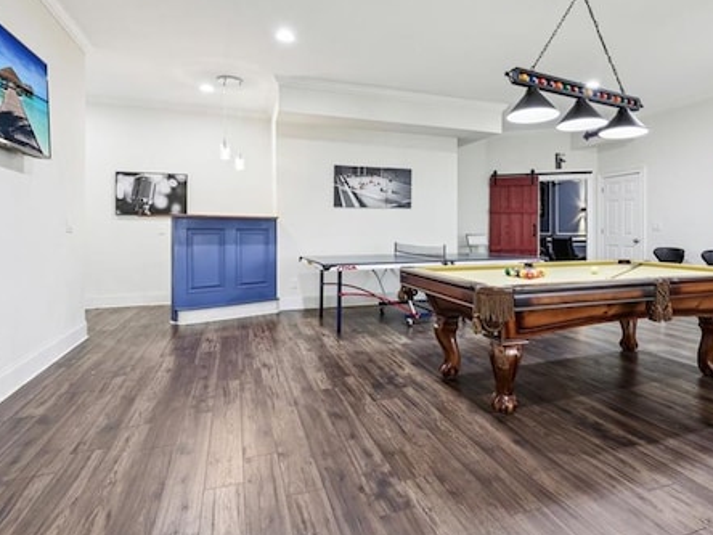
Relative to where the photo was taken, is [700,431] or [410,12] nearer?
[700,431]

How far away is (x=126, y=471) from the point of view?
2.13 m

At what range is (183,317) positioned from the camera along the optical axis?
17.3ft

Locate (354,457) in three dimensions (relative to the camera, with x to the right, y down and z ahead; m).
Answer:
(0.00, 0.92, 2.16)

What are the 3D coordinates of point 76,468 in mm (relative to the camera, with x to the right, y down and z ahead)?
(-1270, 914, 2183)

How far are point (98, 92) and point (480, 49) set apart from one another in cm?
503

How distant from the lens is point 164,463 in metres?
2.19

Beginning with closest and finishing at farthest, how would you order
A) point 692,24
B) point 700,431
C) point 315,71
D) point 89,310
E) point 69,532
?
point 69,532 < point 700,431 < point 692,24 < point 315,71 < point 89,310

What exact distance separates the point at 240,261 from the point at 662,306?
4559mm

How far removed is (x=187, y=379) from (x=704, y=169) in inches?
271

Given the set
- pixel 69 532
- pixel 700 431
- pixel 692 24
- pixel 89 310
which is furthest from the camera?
pixel 89 310

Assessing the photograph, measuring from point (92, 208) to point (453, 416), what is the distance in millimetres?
6039

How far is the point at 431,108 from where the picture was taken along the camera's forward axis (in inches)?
232

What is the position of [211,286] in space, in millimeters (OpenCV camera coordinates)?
(-1704, 212, 5387)

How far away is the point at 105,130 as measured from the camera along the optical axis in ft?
21.1

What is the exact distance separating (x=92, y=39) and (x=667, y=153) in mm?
7511

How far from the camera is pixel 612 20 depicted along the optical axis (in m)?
3.50

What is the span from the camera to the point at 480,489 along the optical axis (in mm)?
1836

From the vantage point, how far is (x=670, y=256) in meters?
5.73

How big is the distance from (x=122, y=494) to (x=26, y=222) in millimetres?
2320

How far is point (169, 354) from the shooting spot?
4.06 m

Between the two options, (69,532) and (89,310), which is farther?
(89,310)

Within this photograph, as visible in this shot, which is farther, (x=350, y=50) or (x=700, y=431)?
(x=350, y=50)
